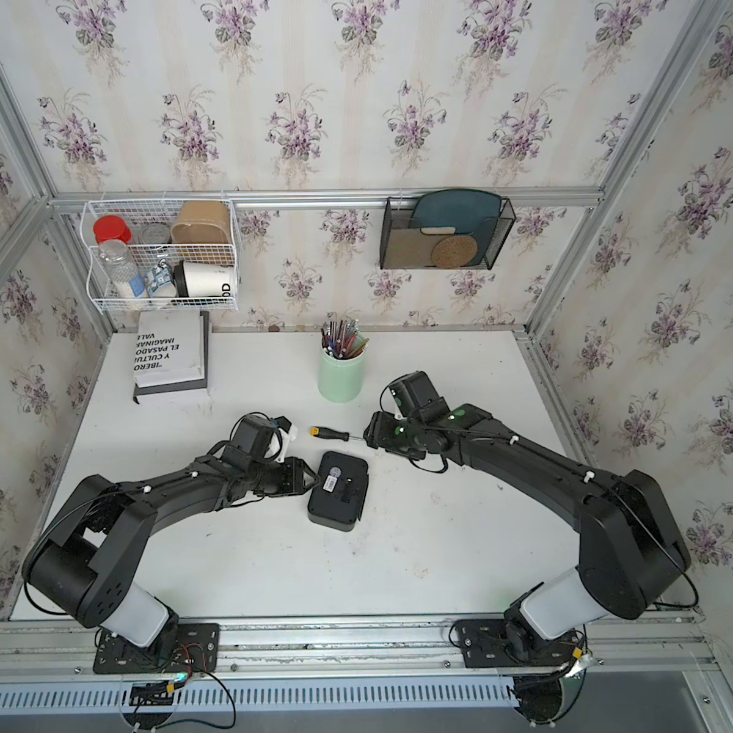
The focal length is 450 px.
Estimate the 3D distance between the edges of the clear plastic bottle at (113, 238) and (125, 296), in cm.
11.7
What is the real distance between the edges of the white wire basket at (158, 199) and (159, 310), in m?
0.235
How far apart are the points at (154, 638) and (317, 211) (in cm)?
88.1
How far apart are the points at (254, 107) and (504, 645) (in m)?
1.054
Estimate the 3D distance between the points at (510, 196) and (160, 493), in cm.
91.2
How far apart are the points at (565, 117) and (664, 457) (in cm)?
68.2
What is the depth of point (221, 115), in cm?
86.6
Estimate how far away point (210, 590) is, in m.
0.869
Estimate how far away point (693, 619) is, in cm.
77.9
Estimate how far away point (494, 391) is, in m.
1.096
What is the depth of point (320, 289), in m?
1.176
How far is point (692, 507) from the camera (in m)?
0.778
